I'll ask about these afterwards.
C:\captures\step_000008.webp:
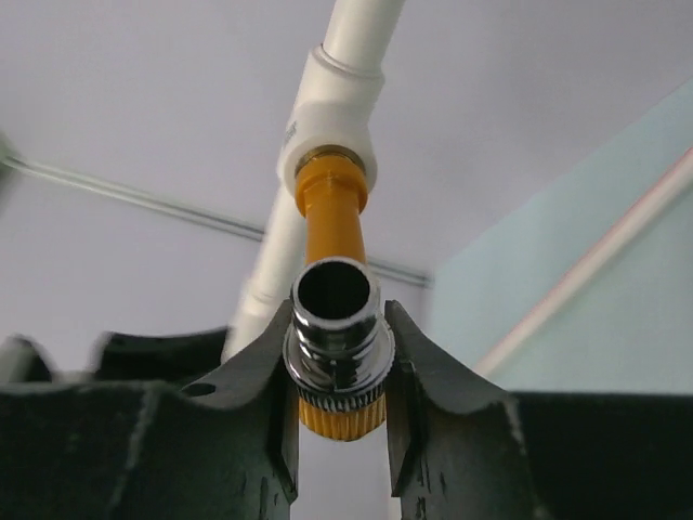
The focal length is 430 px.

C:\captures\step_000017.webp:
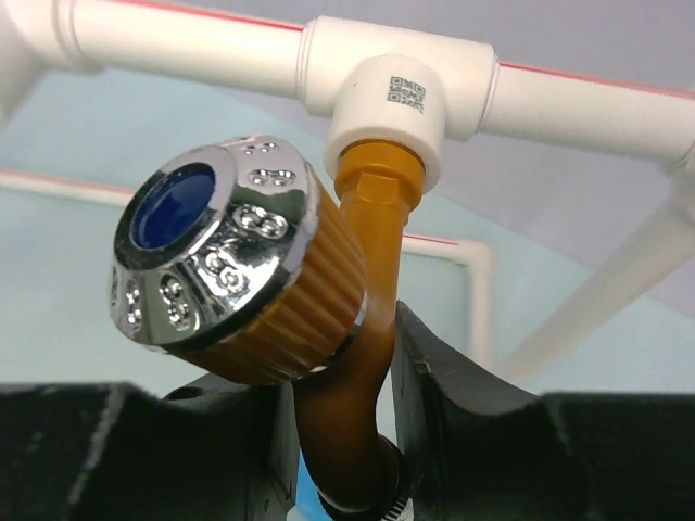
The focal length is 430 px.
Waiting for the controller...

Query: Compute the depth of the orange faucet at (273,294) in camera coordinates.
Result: 2.9 inches
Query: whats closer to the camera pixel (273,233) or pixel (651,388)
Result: Pixel (273,233)
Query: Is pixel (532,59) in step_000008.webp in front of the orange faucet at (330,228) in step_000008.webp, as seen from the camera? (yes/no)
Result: No
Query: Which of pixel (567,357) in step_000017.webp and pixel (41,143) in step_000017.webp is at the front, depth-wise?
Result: Pixel (567,357) in step_000017.webp
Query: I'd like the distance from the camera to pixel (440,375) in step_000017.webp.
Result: 3.4 inches
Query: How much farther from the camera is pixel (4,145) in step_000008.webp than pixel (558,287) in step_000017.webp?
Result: 11.7 inches
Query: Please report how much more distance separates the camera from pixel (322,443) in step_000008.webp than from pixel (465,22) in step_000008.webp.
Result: 16.9 inches
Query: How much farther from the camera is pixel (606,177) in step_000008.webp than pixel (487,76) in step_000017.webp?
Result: 15.0 inches
